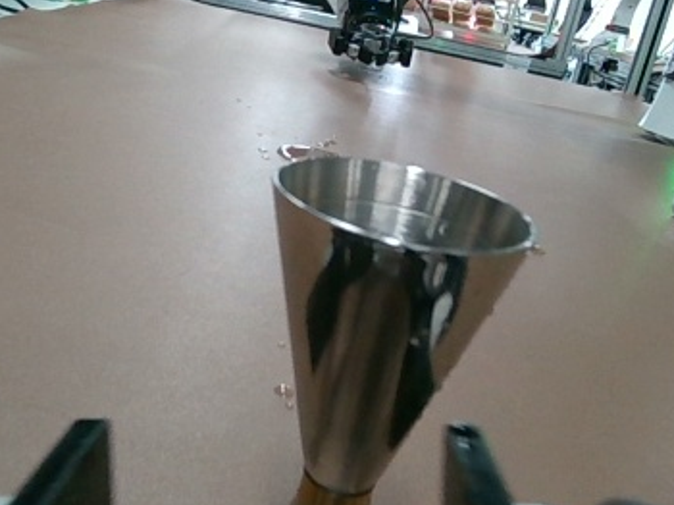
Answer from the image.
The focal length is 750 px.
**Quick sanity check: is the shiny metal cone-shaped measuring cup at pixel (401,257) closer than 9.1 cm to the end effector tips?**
yes

